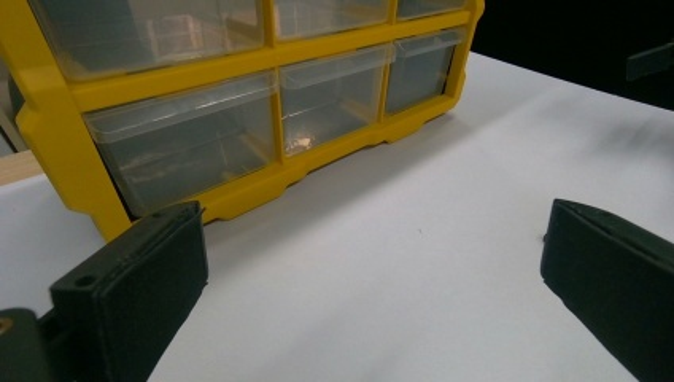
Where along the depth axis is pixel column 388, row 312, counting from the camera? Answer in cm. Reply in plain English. Close to 21.5cm.
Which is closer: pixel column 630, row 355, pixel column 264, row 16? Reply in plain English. Pixel column 630, row 355 is nearer.
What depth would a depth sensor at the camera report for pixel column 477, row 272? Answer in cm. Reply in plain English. Close to 24.3cm.
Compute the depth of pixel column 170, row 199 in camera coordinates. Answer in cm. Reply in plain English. Close to 24.4cm.
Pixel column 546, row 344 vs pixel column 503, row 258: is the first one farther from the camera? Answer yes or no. No.
